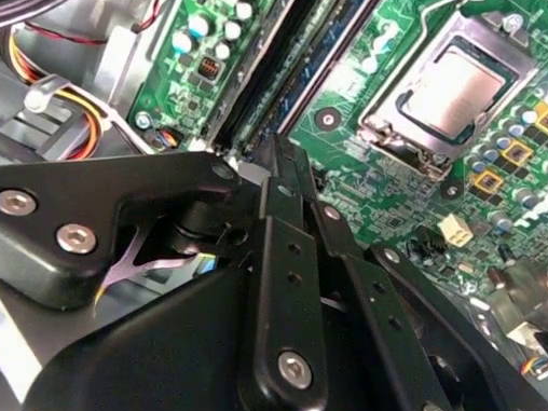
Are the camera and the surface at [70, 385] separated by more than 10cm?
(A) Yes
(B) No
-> B
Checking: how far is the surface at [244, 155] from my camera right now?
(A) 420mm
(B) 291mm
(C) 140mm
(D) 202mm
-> D
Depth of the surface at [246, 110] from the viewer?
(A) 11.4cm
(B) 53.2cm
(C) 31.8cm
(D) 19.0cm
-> D
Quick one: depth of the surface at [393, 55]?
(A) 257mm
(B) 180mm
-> B
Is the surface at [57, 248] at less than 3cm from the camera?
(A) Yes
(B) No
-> B
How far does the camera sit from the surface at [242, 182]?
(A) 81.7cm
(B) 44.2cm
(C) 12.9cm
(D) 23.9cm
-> C
